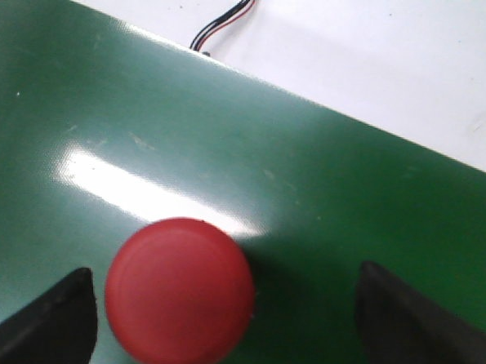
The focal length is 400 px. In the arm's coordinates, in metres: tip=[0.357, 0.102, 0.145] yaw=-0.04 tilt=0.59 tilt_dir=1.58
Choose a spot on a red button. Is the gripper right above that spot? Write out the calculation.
Red button: pixel (180, 293)
Spot straight below the gripper: (234, 296)
Error right in the picture ≈ -0.013 m
Error up in the picture ≈ 0.001 m
Picture right, in the arm's axes = (cos(yaw), sin(yaw)) = (cos(-0.04), sin(-0.04)) = (0.999, -0.040)
Picture up, in the arm's axes = (-sin(yaw), cos(yaw)) = (0.040, 0.999)
Move = error right · picture right + error up · picture up = -0.013 · (0.999, -0.040) + 0.001 · (0.040, 0.999) = (-0.013, 0.002) m
New position = tip + move = (0.357, 0.102) + (-0.013, 0.002) = (0.344, 0.104) m
Distance to move = √((-0.013)² + 0.002²) = 0.013 m
Lined up (within 0.02 m)? 0.013 < 0.02, so yes
